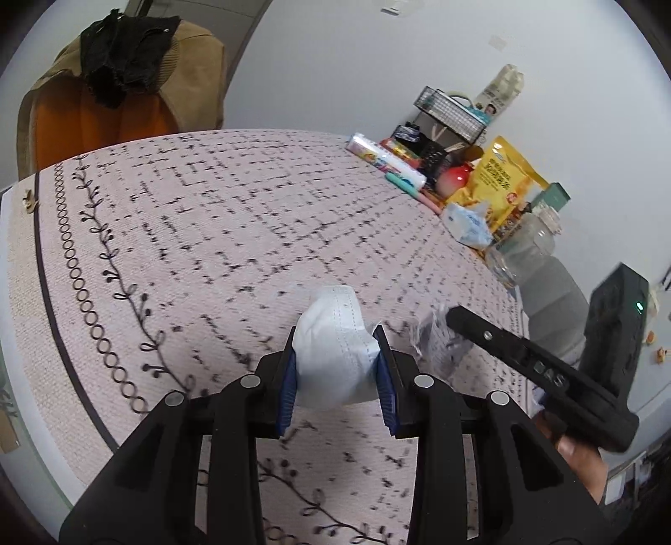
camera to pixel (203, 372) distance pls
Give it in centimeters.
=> 13.7 cm
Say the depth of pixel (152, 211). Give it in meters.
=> 0.188 m
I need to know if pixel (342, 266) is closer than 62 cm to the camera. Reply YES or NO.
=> YES
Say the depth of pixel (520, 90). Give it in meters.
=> 0.601 m
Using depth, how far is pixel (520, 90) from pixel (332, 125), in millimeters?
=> 874 mm
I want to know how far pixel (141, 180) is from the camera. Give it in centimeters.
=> 20.1 cm
